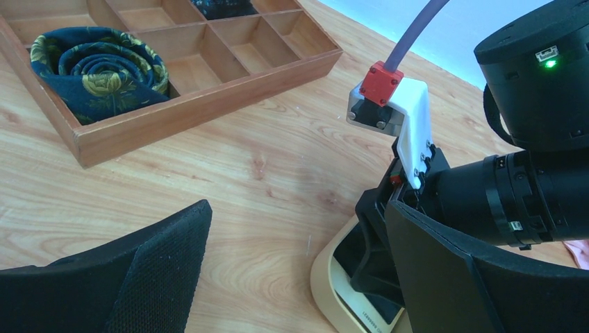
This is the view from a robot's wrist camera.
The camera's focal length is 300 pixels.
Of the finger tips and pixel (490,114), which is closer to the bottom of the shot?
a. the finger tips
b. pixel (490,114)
a. the finger tips
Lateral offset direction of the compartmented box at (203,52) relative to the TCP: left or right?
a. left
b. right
a. left
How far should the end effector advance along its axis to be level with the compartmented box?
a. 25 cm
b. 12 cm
a. 25 cm
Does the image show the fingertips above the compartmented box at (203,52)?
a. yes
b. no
b. no
